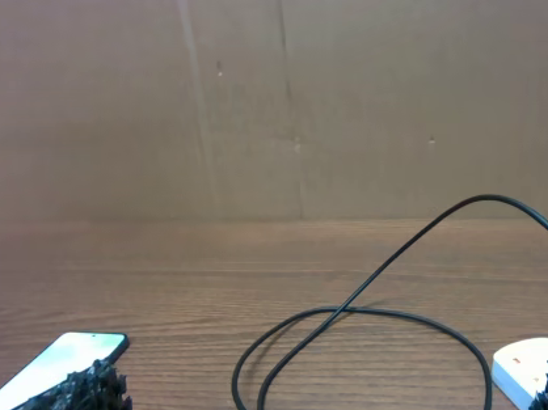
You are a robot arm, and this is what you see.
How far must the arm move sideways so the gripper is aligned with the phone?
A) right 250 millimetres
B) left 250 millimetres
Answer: B
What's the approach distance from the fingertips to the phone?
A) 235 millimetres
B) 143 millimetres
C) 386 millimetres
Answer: A
